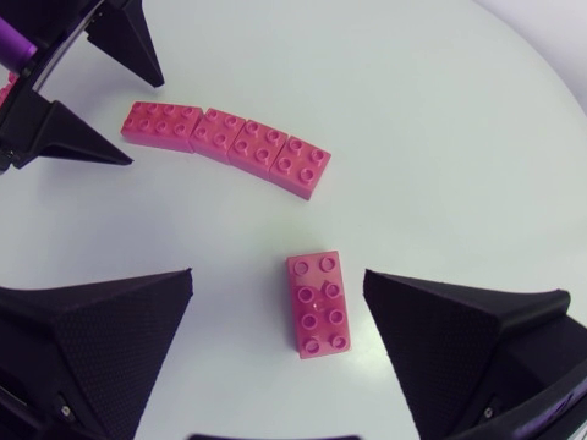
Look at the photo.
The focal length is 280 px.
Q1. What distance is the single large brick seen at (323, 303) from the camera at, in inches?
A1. 6.2 in

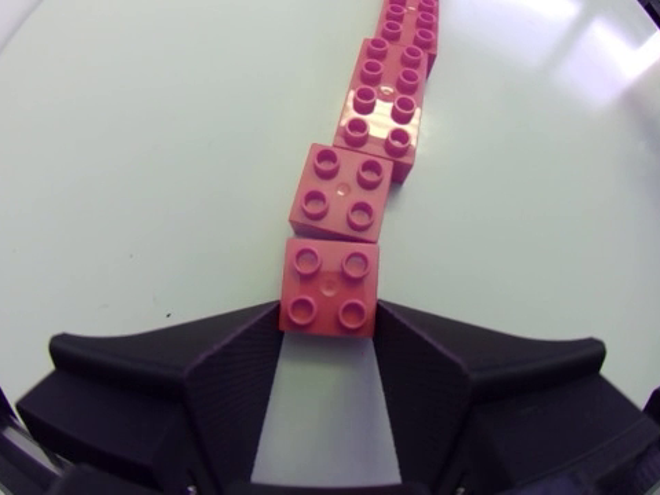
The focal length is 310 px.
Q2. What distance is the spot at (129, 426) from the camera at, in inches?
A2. 1.3 in

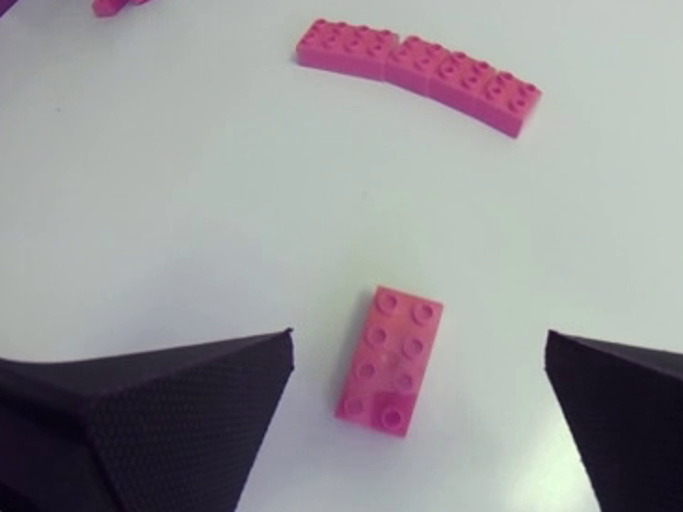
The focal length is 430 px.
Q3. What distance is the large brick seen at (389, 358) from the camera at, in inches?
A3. 6.9 in

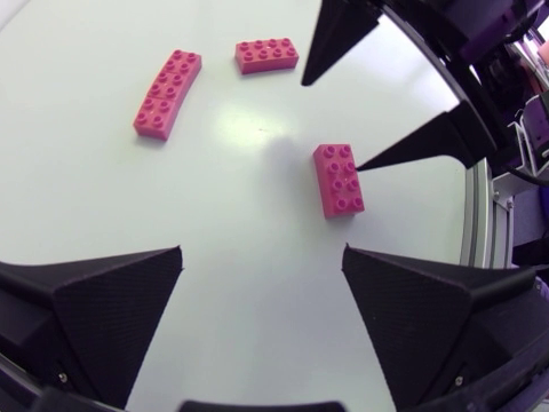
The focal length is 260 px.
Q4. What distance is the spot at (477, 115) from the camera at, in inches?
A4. 3.7 in

